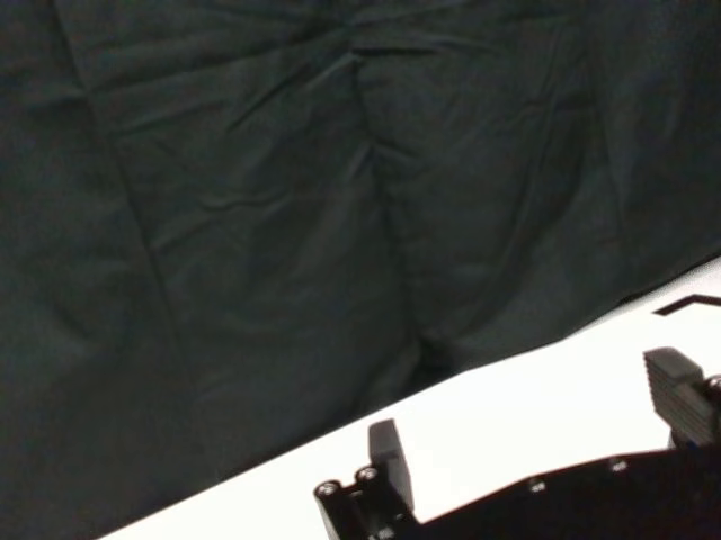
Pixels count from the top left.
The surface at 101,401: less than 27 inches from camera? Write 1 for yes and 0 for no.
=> 1
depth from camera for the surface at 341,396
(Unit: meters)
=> 0.499 meters
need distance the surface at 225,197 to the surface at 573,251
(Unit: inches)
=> 10.8 inches
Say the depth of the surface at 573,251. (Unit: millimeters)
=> 530 millimeters
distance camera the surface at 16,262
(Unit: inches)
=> 15.1 inches
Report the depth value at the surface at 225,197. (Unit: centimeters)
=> 42.1 centimeters
